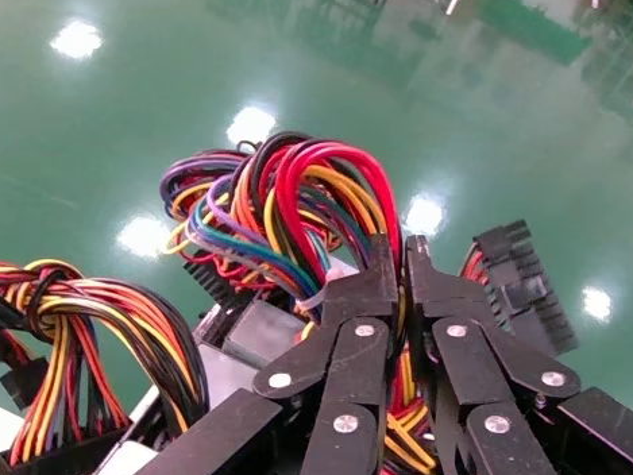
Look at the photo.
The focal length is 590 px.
I'd like to know which is nearer the camera: the spot at pixel <560, 428> or the spot at pixel <68, 37>.
the spot at pixel <560, 428>
Is the spot at pixel <115, 236> at a shallower depth than the spot at pixel <590, 344>? Return a boolean.
true
Checking: how far is the spot at pixel <435, 217> from my camera right now?
7.1 feet
Is the spot at pixel <374, 58> nearer than 5 feet to the camera or not? Return a boolean.
false
